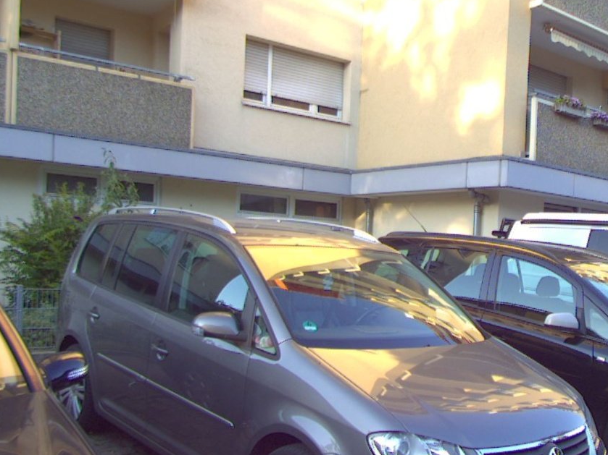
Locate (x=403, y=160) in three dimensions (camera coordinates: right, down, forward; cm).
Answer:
(198, -125, 1412)

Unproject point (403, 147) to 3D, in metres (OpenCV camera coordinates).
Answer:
(1.98, -1.50, 14.19)

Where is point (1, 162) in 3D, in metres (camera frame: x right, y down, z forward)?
(-4.64, -0.94, 11.88)

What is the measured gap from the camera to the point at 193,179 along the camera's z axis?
1348cm

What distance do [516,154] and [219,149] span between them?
5383 millimetres

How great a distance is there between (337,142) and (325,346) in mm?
11832

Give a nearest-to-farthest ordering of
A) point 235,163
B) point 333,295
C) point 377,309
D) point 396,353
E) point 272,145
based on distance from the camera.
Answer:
point 396,353 < point 377,309 < point 333,295 < point 235,163 < point 272,145

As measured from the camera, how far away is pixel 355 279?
529 centimetres

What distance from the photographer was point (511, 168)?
11159mm

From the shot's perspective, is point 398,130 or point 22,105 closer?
point 22,105

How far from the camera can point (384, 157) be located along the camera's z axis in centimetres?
1461

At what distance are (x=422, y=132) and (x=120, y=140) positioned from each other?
5.46 m

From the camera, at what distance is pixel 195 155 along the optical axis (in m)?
12.7

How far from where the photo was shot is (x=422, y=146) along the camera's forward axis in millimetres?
13711

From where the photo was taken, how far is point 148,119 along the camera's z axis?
12632 mm

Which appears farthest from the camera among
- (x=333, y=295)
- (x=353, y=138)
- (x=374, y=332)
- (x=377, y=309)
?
(x=353, y=138)

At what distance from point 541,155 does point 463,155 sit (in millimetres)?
1413

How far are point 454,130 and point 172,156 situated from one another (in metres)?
4.97

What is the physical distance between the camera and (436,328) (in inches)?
164

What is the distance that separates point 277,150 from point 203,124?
1572 millimetres

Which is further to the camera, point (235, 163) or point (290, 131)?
point (290, 131)

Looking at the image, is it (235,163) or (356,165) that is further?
(356,165)

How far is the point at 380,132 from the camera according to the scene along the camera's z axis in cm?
1475
